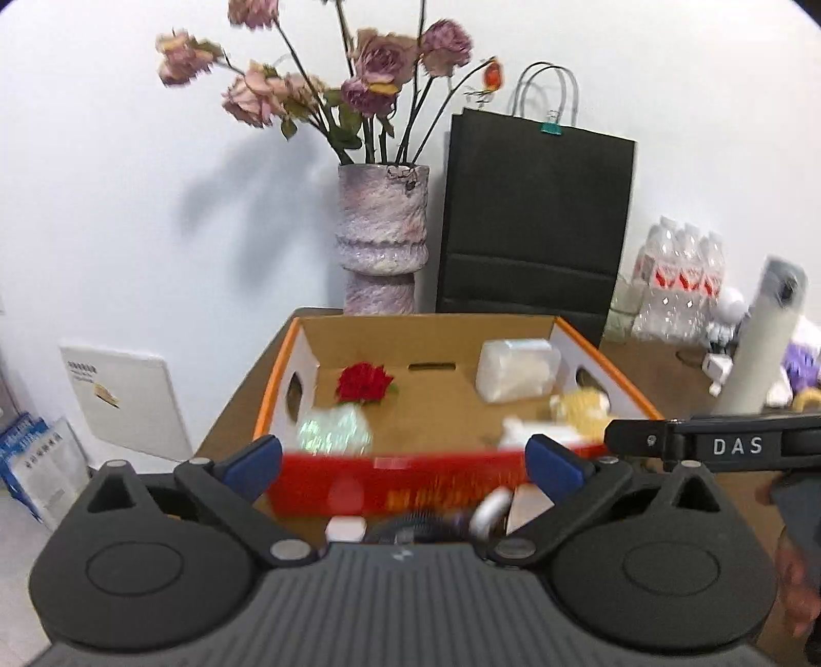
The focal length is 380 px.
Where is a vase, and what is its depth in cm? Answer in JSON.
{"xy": [383, 200], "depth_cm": 45.2}
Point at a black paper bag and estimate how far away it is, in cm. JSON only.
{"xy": [537, 207], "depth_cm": 46.5}
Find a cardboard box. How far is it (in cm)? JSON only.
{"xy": [437, 436], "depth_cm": 36.1}
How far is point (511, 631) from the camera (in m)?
0.040
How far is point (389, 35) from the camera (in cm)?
28.9
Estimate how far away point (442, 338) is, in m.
0.456
